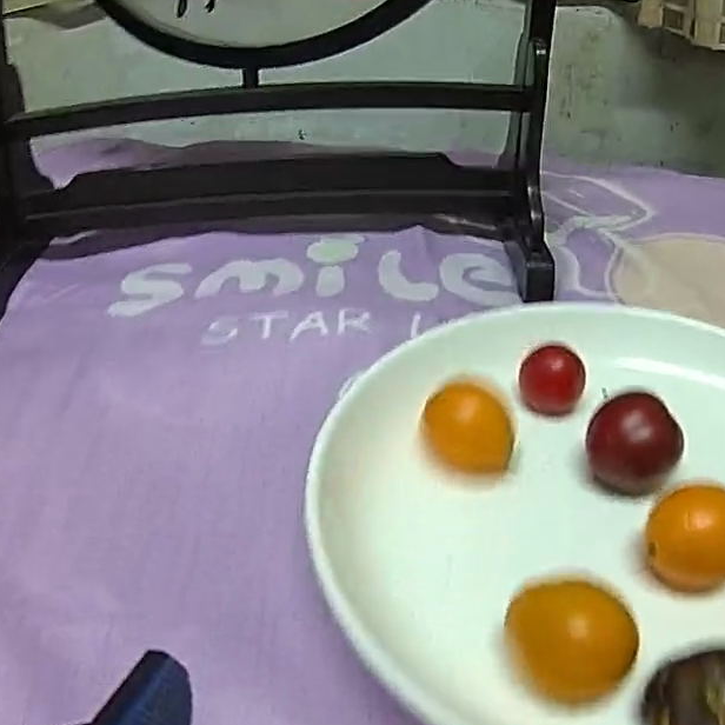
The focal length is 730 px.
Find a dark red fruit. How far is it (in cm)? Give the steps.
Position in the image: (637, 443)
Endpoints: (595, 479), (667, 407)
Size in pixels = √((667 - 595)² + (479 - 407)²) = 102 px
Physical size ≈ 4.0 cm
Distance from the camera = focal length × physical size / size in pixels = 730 × 4.0 / 102 = 28.6 cm
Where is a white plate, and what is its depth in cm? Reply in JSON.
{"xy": [420, 553], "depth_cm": 25.7}
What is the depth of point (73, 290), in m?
0.391
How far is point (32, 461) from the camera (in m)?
0.276
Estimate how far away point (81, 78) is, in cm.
85.6
